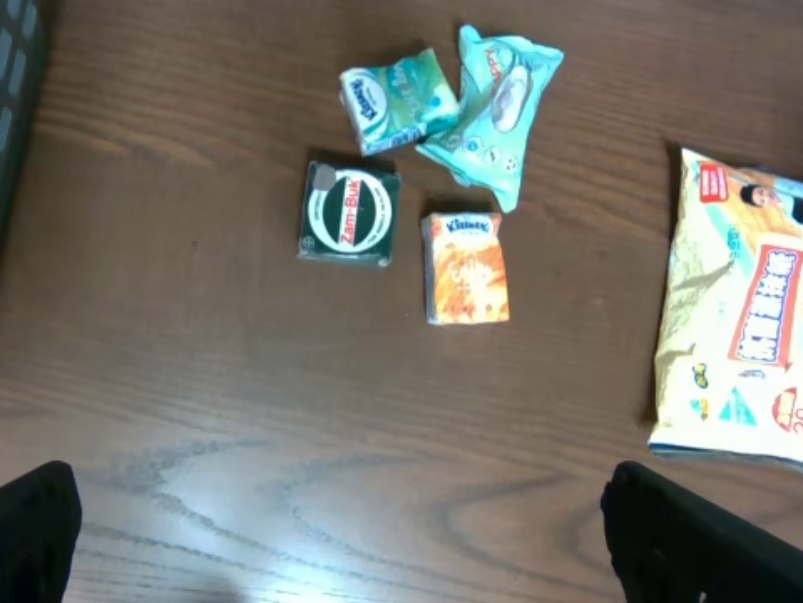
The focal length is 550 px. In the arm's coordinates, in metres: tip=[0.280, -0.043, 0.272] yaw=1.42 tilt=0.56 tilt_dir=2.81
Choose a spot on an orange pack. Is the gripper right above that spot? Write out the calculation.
Orange pack: at (464, 253)
Where the gripper would land: (289, 389)
Offset right in the image ≈ 0.112 m
Offset up in the image ≈ 0.091 m
Image right, in the arm's axes = (cos(yaw), sin(yaw)) = (cos(1.42), sin(1.42)) = (0.150, 0.989)
Image up, in the arm's axes = (-sin(yaw), cos(yaw)) = (-0.989, 0.150)
Move = offset right × image right + offset up × image up = 0.112 × (0.150, 0.989) + 0.091 × (-0.989, 0.150) = (-0.073, 0.124) m
Target = tip + move = (0.280, -0.043) + (-0.073, 0.124) = (0.207, 0.081) m
Distance to move = √((-0.073)² + 0.124²) = 0.144 m
Lined up (within 0.02 m)? 0.144 ≥ 0.02, so no
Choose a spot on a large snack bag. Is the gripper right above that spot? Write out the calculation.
Large snack bag: at (751, 265)
Where the gripper would land: (289, 389)
Offset right in the image ≈ 0.322 m
Offset up in the image ≈ 0.089 m
Image right, in the arm's axes = (cos(yaw), sin(yaw)) = (cos(1.42), sin(1.42)) = (0.150, 0.989)
Image up, in the arm's axes = (-sin(yaw), cos(yaw)) = (-0.989, 0.150)
Move = offset right × image right + offset up × image up = 0.322 × (0.150, 0.989) + 0.089 × (-0.989, 0.150) = (-0.040, 0.332) m
Target = tip + move = (0.280, -0.043) + (-0.040, 0.332) = (0.240, 0.289) m
Distance to move = √((-0.040)² + 0.332²) = 0.334 m
Lined up (within 0.02 m)? 0.334 ≥ 0.02, so no
